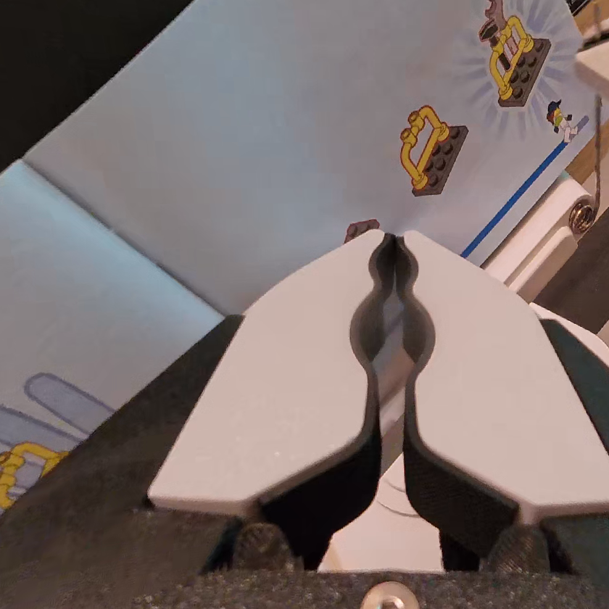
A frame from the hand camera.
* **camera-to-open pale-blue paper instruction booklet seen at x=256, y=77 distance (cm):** 10.8
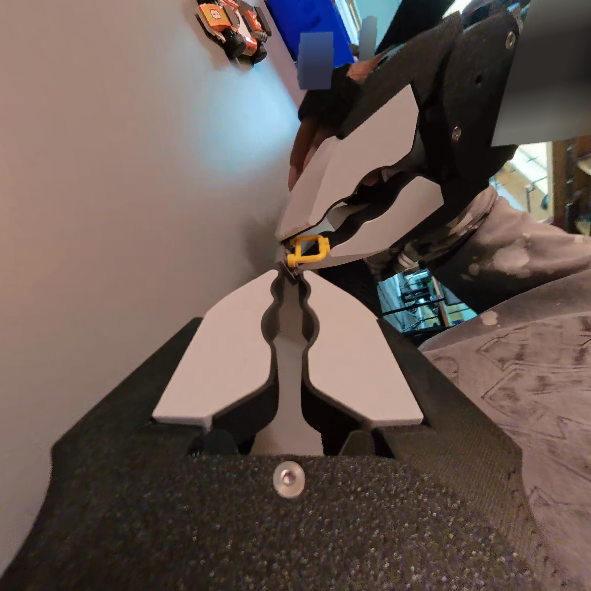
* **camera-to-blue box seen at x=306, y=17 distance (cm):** 51.5
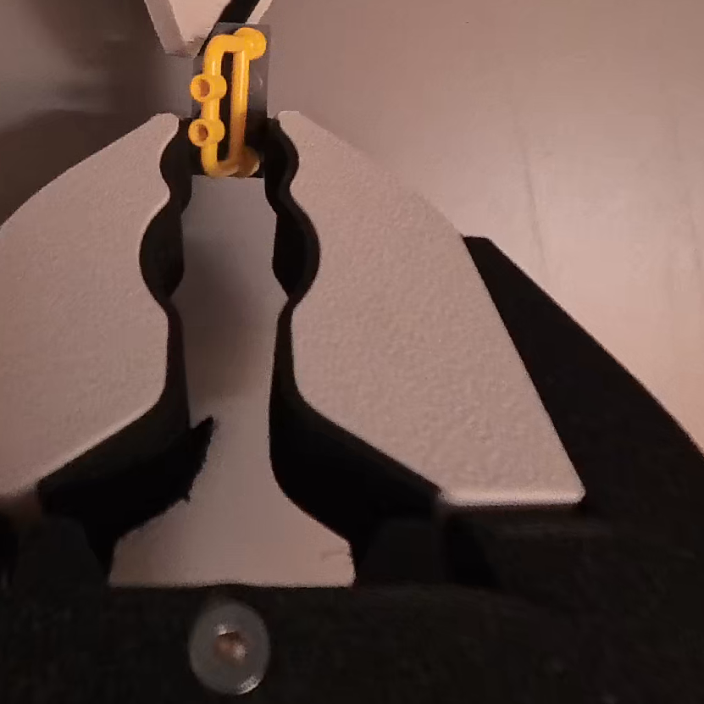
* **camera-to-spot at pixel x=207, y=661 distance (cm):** 5.7
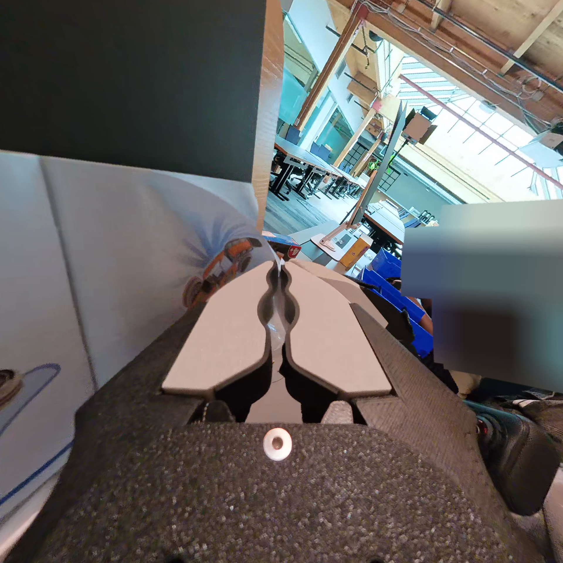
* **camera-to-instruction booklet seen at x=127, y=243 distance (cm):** 9.3
